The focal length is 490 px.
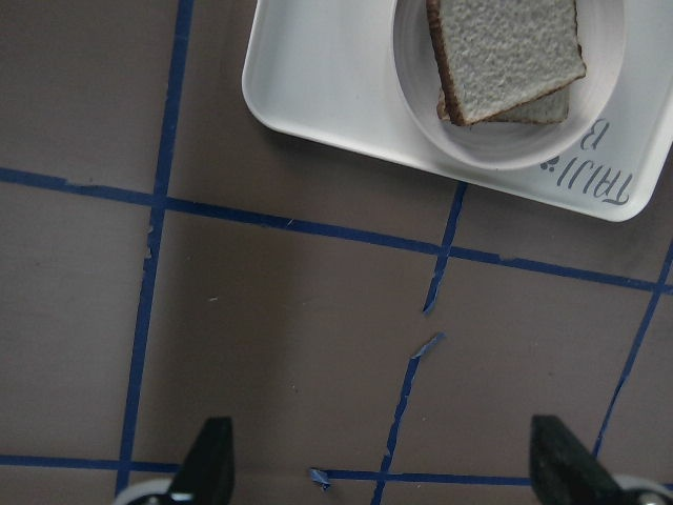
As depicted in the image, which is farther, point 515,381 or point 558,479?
point 515,381

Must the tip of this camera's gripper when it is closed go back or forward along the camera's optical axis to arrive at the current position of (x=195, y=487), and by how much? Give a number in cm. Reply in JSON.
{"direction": "back", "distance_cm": 4.9}

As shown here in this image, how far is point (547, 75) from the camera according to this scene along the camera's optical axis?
367 millimetres

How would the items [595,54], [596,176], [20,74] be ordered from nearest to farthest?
1. [20,74]
2. [595,54]
3. [596,176]

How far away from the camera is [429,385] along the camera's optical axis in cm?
46.4

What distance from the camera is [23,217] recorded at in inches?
13.96

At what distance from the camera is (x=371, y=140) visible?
1.282 feet

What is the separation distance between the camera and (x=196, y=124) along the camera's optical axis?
0.36 meters

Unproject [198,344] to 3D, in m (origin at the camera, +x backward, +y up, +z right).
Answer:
(-0.409, -0.075, -0.118)

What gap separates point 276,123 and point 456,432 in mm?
345

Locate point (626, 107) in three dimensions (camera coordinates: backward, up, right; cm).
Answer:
(-43.6, 13.2, 25.7)

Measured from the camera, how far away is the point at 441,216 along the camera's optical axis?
1.379 feet

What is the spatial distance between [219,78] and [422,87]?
6.21 inches

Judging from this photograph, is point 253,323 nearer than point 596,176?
Yes

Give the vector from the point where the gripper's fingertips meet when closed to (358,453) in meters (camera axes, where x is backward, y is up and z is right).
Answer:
(-0.310, -0.135, 0.006)

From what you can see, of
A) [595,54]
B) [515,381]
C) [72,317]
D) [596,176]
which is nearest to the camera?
[72,317]

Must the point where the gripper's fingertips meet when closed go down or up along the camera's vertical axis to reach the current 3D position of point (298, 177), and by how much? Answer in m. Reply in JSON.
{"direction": "up", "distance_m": 0.119}

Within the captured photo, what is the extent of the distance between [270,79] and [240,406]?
0.28m

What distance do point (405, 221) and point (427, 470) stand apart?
262 mm

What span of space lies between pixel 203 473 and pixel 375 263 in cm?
31.2

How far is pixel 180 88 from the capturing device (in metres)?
0.35

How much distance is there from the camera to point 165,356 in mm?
405

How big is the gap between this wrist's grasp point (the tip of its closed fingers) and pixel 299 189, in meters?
0.26

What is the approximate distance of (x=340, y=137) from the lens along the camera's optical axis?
1.260 ft

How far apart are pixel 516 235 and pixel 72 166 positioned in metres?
0.37

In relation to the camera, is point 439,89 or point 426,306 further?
point 426,306

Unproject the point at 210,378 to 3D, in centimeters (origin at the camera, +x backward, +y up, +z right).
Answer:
(-41.9, -10.6, -11.0)
